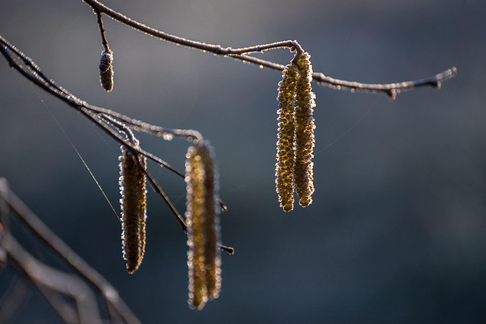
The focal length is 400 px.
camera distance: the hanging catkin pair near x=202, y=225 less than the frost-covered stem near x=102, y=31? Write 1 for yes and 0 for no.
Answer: 1
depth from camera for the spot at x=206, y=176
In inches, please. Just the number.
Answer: 3.9
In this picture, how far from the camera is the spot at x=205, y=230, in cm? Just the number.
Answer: 10.2
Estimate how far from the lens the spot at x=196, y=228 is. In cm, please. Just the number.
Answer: 10.4
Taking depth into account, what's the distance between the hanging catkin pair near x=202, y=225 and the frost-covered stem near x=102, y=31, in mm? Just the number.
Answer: 86
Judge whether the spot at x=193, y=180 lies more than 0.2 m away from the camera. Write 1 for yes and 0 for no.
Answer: 0
